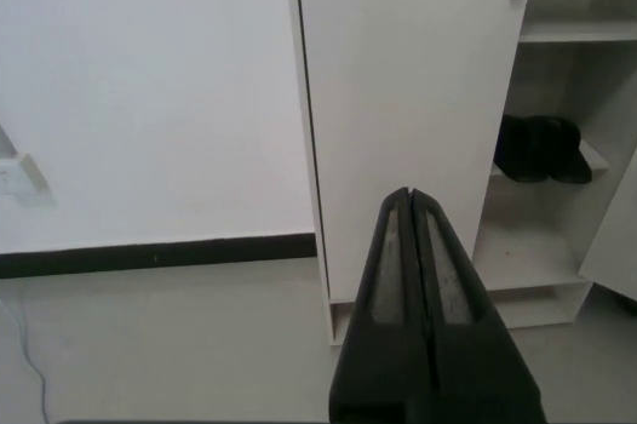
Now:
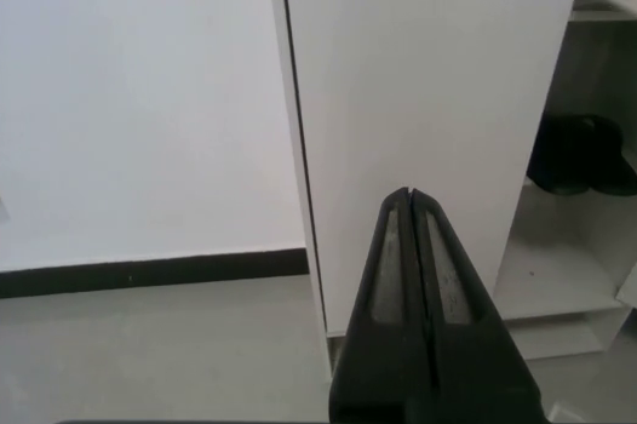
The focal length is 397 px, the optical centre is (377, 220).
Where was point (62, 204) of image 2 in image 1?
[101, 192]
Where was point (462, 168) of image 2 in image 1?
[440, 159]
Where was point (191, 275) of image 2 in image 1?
[210, 256]
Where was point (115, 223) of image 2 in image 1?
[145, 209]
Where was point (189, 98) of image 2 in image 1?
[214, 101]
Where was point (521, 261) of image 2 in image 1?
[498, 242]
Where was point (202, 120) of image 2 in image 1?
[224, 120]
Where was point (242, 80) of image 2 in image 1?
[259, 86]
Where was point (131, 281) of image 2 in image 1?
[157, 261]
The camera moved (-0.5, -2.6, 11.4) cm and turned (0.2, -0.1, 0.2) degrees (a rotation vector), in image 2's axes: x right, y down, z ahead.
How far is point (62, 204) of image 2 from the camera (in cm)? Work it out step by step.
Same point in image 1: (101, 192)
Lens distortion: small
With the camera's turn undone = (101, 192) rotated by (-0.2, 0.1, -0.2) degrees = (102, 194)
Shift in x = 102 − 62 = 40 px
Pixels from centre = 102 − 377 = -275 px
Depth = (focal length × move right − pixels from centre × move ahead) / shift = (397 × (-0.5) − (-275) × 11.4) / 40 = (-198.5 − (-3135)) / 40 = 2936.5 / 40 = 73.4 cm
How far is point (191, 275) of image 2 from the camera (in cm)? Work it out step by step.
Same point in image 1: (210, 256)
Lens distortion: small
With the camera's turn undone = (210, 256) rotated by (-0.2, 0.1, -0.2) degrees = (211, 258)
Shift in x = 211 − 191 = 20 px
Pixels from centre = 211 − 377 = -166 px
Depth = (focal length × move right − pixels from centre × move ahead) / shift = (397 × (-0.5) − (-166) × 11.4) / 20 = (-198.5 − (-1892.4)) / 20 = 1693.9 / 20 = 84.7 cm
